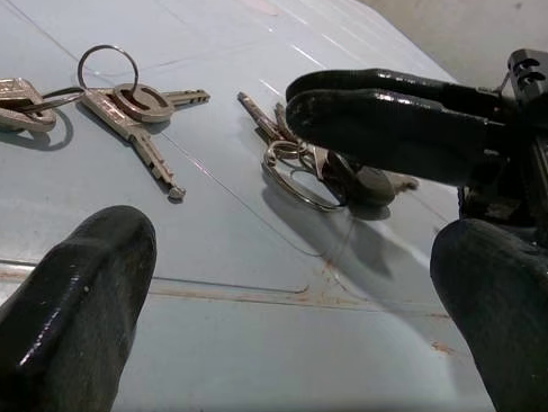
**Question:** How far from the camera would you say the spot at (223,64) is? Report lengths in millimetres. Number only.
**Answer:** 250

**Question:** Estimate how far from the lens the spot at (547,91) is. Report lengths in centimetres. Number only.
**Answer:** 15.0

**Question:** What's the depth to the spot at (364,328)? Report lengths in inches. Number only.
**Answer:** 5.5

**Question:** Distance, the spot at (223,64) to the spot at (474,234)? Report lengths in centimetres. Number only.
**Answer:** 19.2

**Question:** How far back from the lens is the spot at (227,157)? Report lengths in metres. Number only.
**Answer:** 0.177

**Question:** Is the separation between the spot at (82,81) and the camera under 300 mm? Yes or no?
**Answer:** Yes

